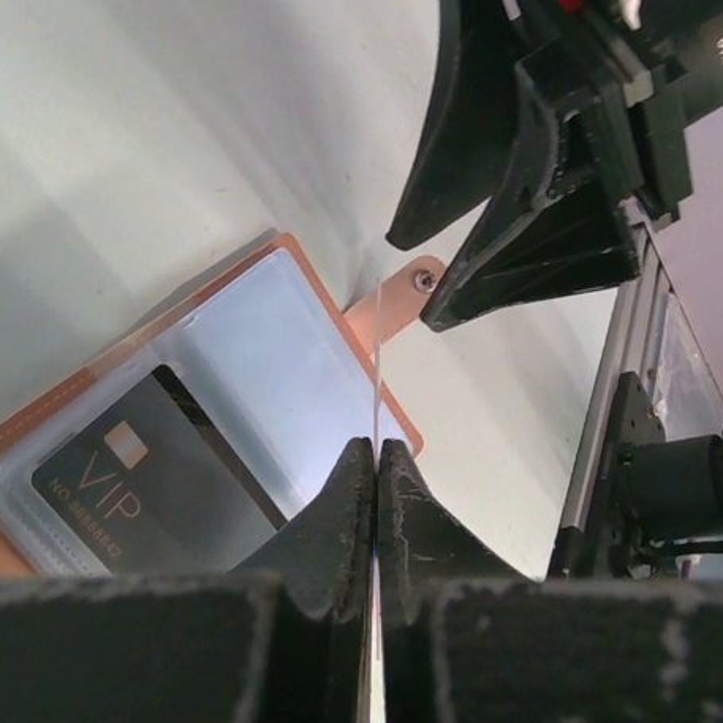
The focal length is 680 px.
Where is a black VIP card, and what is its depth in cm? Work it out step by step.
Position in the image: (146, 483)
Edges: (92, 551), (225, 443)
Size in the image = √((225 - 92)² + (551 - 443)²) = 171 px
Physical size ≈ 4.9 cm
Depth = focal length · physical size / size in the image = 680 · 4.9 / 171 = 19.5 cm
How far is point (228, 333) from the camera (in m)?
0.22
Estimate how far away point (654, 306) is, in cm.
62.6
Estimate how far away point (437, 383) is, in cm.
32.3
